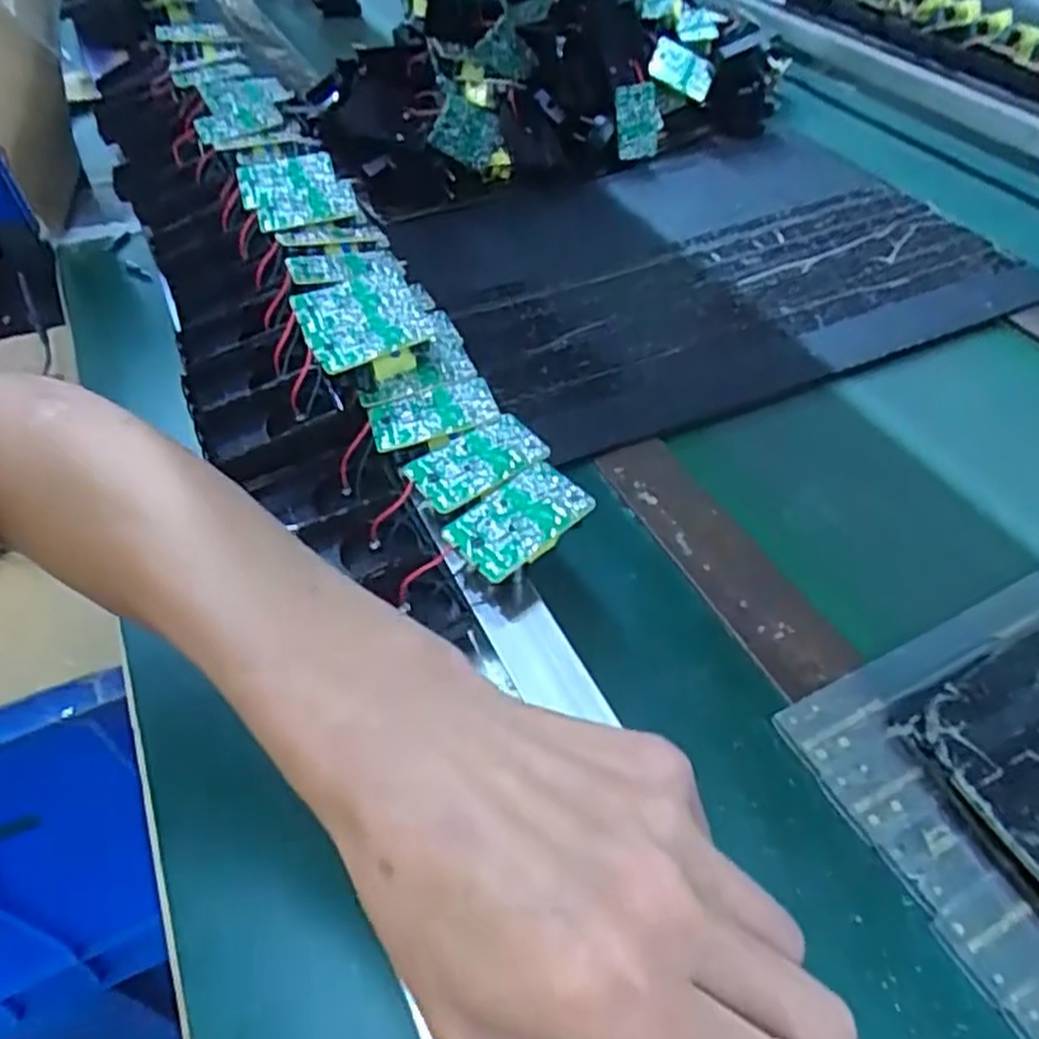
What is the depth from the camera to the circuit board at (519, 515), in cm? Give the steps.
Edge pixels: (466, 563), (575, 483)
Real size across the view: about 6.1 cm
Size in the image = sqrt((575 - 466)^2 + (563 - 483)^2) = 135 px
Focal length: about 790 px
Distance from the camera = focal length * real size / size in the image = 790 * 6.1 / 135 = 35.7 cm
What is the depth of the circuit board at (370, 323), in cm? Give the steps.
Edge pixels: (303, 339), (415, 297)
Real size across the view: about 6.5 cm
Size in the image = sqrt((415 - 303)^2 + (339 - 297)^2) = 120 px
Distance from the camera = focal length * real size / size in the image = 790 * 6.5 / 120 = 42.8 cm
